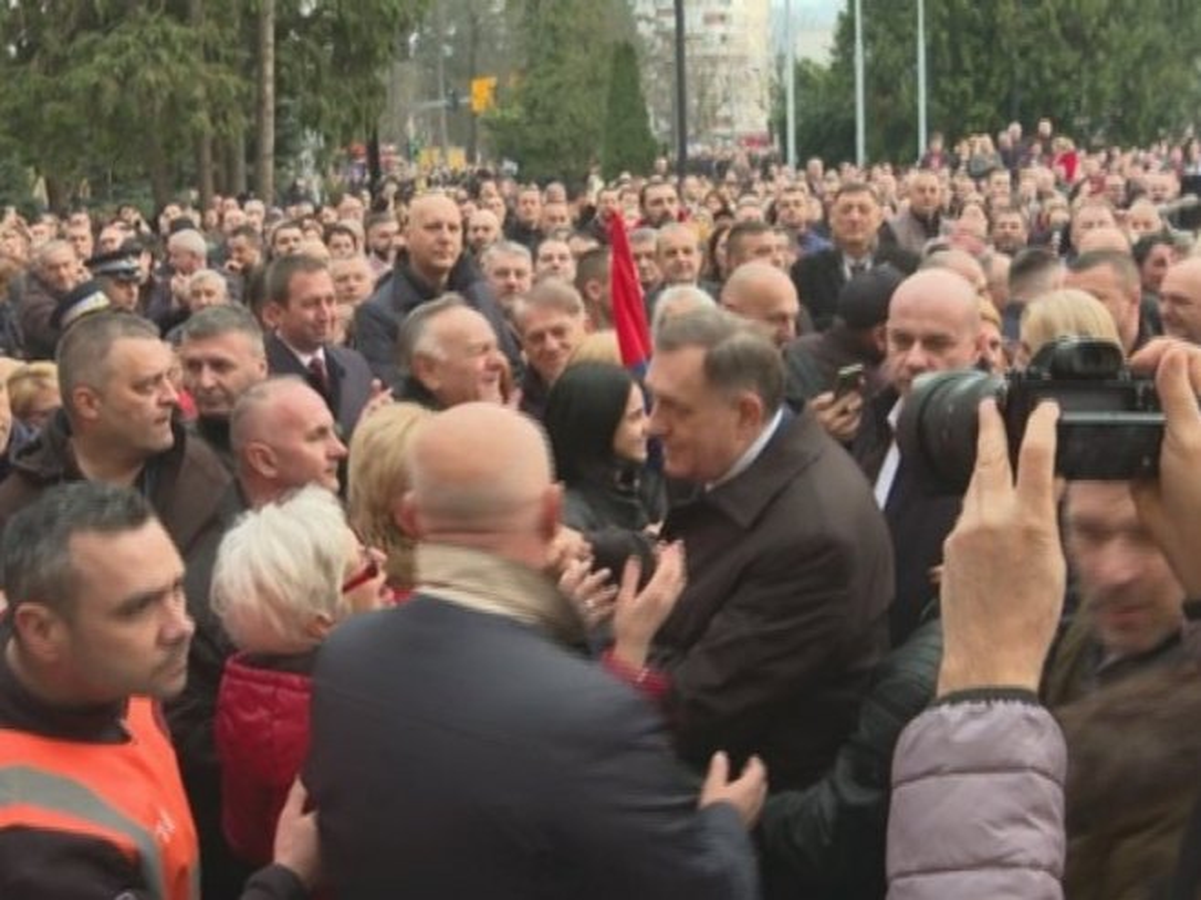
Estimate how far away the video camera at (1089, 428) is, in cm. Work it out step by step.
Edges: (897, 428), (1160, 406)
True span ≈ 30.9 cm
Span in the image = √((1160 − 897)² + (428 − 406)²) = 264 px
Focal length ≈ 2110 px
Distance from the camera = focal length × true span ÷ span in the image = 2110 × 30.9 ÷ 264 = 247.0 cm
